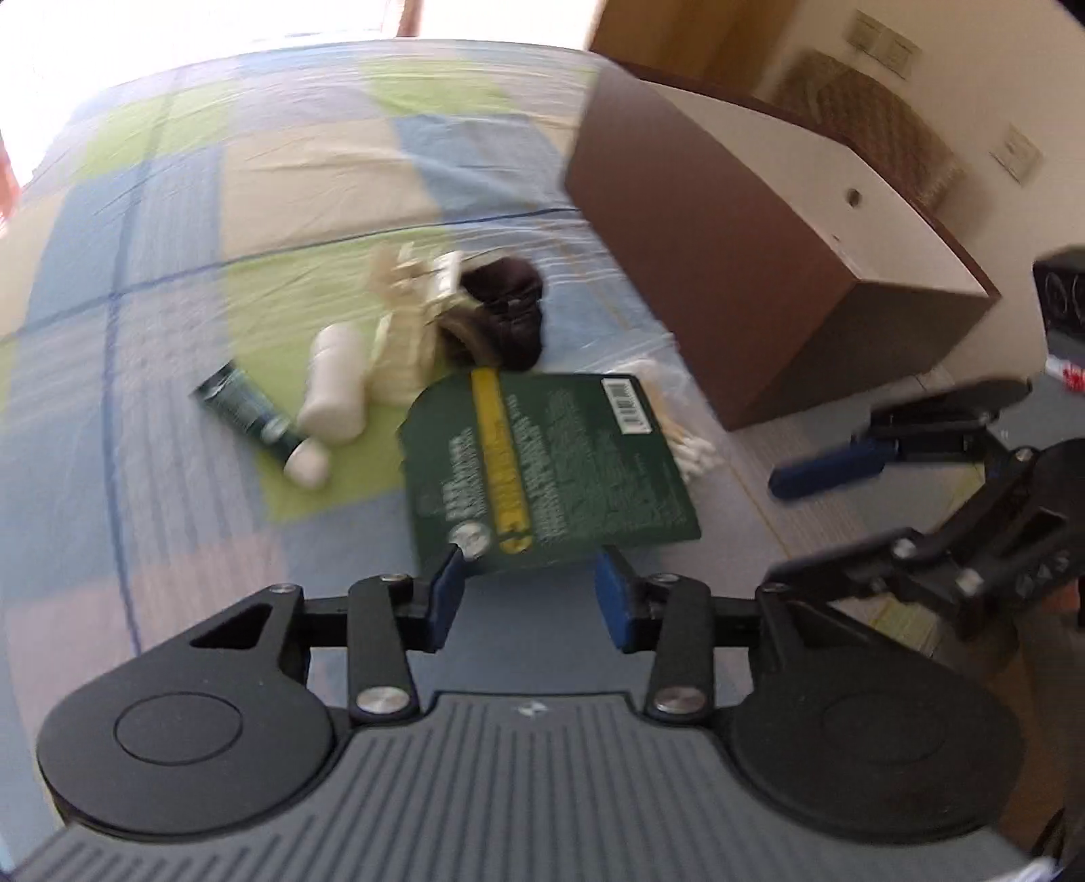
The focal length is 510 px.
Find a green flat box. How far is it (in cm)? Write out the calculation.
Location: (550, 462)
Edges: (404, 484), (668, 444)
Span in pixels = √((668 − 404)² + (484 − 444)²) = 267 px
Actual span ≈ 10.0 cm
Distance from the camera = focal length × actual span ÷ span in pixels = 510 × 10.0 ÷ 267 = 19.1 cm
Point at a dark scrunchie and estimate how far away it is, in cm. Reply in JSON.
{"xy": [509, 313], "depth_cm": 23.7}
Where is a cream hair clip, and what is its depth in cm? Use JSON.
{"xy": [407, 319], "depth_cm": 20.8}
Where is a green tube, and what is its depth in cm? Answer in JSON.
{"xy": [251, 414], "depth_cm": 19.1}
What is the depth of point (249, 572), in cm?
16.5
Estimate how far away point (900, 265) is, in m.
0.402
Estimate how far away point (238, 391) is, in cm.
19.7
